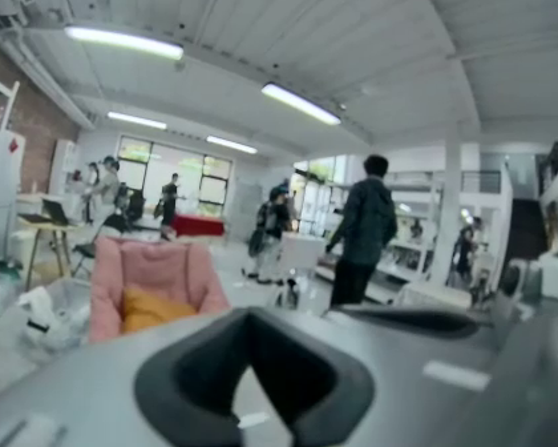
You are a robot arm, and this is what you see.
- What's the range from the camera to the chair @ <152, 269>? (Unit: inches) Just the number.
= 35.4
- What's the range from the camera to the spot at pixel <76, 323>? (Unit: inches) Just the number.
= 37.1
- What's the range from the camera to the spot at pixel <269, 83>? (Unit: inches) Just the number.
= 76.0
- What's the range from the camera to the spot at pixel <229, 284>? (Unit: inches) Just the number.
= 108.1
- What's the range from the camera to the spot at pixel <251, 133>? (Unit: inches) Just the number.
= 164.3
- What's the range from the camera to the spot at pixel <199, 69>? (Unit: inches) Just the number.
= 83.2
